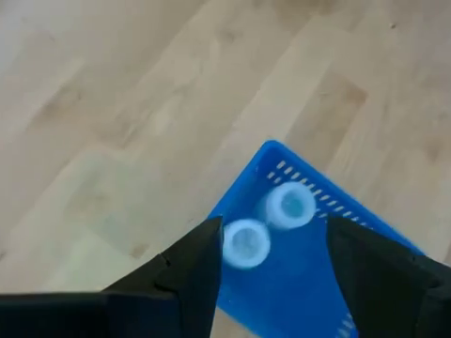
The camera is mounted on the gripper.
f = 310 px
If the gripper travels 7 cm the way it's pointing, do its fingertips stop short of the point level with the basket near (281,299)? yes
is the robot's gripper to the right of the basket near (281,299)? no
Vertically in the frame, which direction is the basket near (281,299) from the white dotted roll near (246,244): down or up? down
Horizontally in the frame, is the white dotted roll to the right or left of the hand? left
